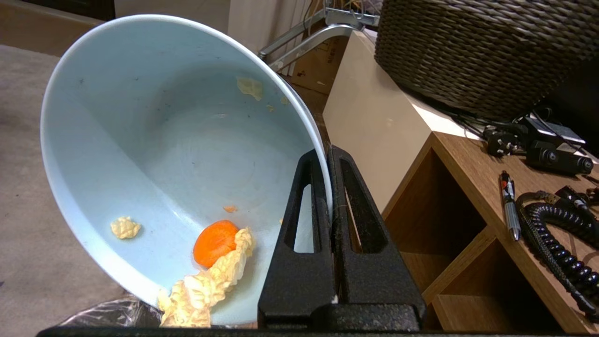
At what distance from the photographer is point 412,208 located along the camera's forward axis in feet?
1.88

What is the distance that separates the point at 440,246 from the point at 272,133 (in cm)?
61.6

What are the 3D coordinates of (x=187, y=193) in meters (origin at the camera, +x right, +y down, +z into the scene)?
(-0.065, 0.014, 0.172)

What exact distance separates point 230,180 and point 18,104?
1.11m

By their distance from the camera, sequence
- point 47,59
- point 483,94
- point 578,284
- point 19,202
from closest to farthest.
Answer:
1. point 578,284
2. point 483,94
3. point 19,202
4. point 47,59

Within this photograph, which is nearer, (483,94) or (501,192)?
(501,192)

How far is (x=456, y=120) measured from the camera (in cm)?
54.2

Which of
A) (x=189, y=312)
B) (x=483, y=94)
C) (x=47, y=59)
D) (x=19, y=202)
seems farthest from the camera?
(x=47, y=59)

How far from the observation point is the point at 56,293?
0.54 m

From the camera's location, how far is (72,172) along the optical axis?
5.38 inches

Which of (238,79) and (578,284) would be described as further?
(578,284)

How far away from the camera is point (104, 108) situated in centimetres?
13.8

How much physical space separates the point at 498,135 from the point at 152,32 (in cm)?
49.4

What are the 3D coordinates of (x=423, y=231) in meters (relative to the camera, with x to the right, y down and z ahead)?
(0.251, 0.129, 0.620)

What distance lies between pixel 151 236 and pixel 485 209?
36.1 cm

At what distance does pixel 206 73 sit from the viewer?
141 mm

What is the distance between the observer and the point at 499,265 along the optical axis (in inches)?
14.96

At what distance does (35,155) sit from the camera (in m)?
0.77

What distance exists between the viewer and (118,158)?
0.506 ft

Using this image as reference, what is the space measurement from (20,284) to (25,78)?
0.82 m

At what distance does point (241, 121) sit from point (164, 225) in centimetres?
7.2

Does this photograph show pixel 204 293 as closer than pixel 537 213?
Yes

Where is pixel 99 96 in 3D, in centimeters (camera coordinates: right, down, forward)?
(-8.9, -3.2, 13.2)
